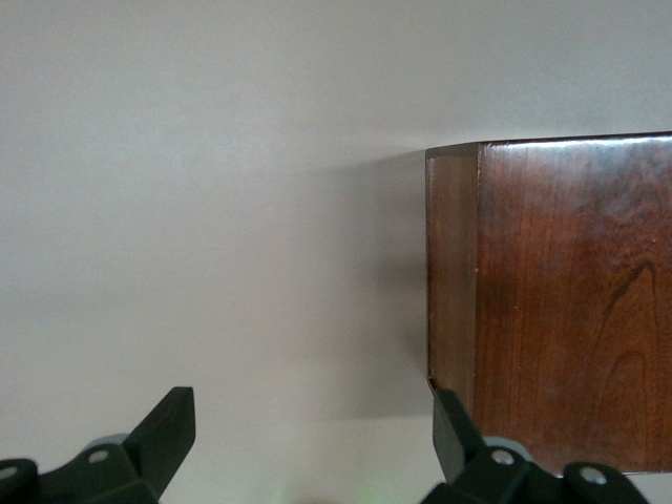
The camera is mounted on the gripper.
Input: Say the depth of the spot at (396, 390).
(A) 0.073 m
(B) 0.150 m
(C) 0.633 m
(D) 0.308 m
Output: C
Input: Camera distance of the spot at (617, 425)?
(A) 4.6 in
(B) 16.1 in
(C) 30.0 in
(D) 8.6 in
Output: B
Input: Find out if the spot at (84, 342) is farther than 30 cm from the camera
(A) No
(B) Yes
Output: B
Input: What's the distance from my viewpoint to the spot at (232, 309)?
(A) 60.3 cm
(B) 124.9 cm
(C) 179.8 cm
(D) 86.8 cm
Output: A
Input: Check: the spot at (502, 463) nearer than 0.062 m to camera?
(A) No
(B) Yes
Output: A
